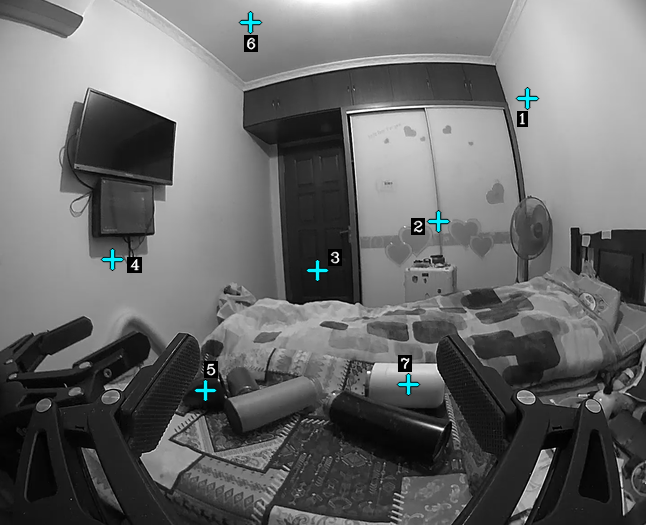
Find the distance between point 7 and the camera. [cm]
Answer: Approximately 43.4 cm.
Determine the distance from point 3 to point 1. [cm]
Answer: Approximately 270.1 cm.
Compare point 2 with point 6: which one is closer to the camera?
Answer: Point 6.
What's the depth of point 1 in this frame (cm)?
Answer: Approximately 146.6 cm.
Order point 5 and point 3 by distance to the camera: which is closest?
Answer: Point 5.
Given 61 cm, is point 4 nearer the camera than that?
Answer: No.
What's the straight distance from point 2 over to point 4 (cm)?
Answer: Approximately 232.1 cm.
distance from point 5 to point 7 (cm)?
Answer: Approximately 37.0 cm.
